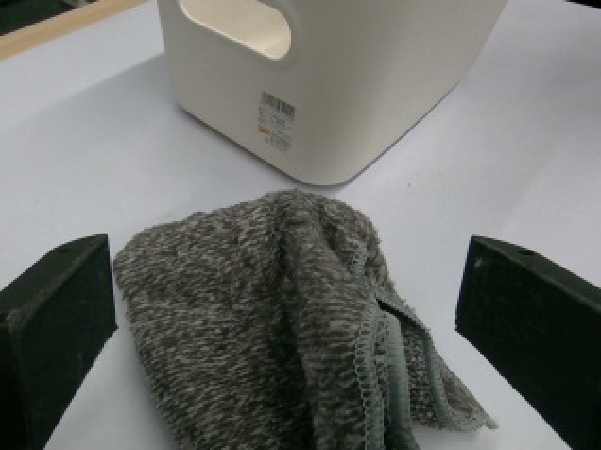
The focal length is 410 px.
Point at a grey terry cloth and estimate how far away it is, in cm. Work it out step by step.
Location: (250, 356)
Edges: (149, 382), (402, 302)
Size in pixels = √((402 − 149)² + (382 − 302)²) = 265 px
Actual size ≈ 11.5 cm
Distance = focal length × actual size ÷ size in pixels = 410 × 11.5 ÷ 265 = 17.8 cm
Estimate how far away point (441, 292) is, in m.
0.23
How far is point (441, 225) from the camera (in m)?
0.27
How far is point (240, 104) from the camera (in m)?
0.27
